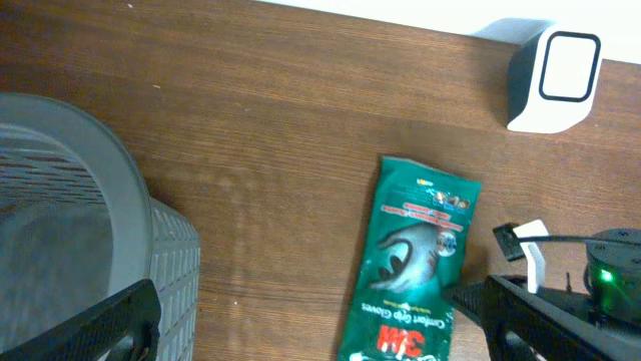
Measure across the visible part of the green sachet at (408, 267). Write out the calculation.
True size ≈ 12.8 cm
Endpoints: (363, 257), (458, 279)
Size in pixels = √((458 − 363)² + (279 − 257)²) = 98 px
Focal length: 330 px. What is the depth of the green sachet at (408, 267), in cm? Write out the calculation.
Distance = focal length × true size / size in pixels = 330 × 12.8 / 98 = 43.1 cm
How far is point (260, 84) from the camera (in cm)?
46.0
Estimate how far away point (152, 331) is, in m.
0.092
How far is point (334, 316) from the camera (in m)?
0.422
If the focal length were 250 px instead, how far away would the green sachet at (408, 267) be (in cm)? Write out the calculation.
Distance = focal length × true size / size in pixels = 250 × 12.8 / 98 = 32.7 cm
